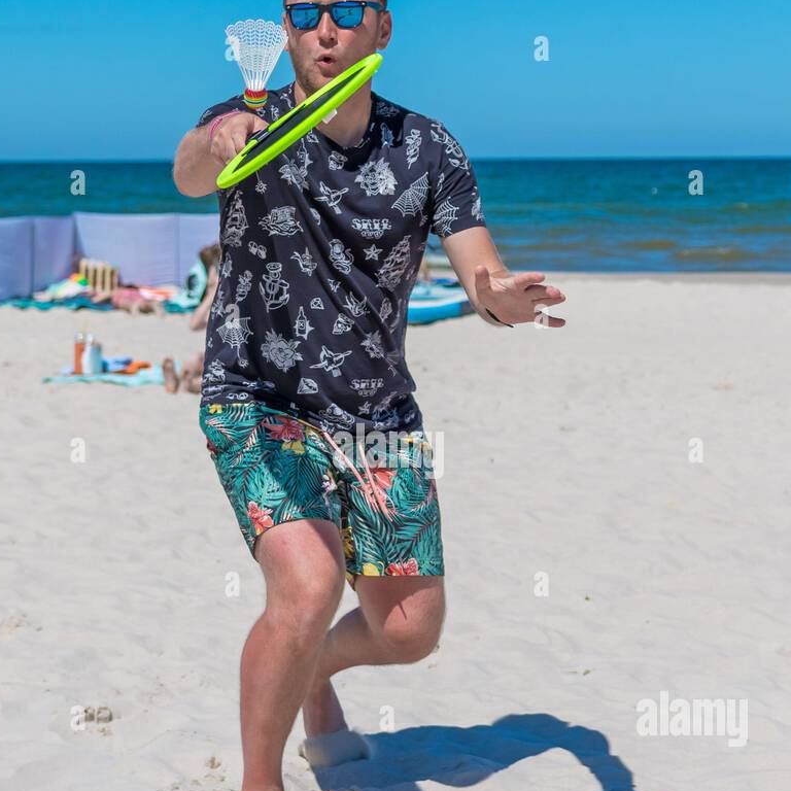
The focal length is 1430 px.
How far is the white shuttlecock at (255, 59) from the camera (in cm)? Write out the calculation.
Edge pixels: (255, 19), (255, 110)
Physical size ≈ 20.3 cm
Size in pixels = 110 − 19 = 91 px
Depth = focal length × physical size ÷ size in pixels = 1430 × 20.3 ÷ 91 = 319.0 cm
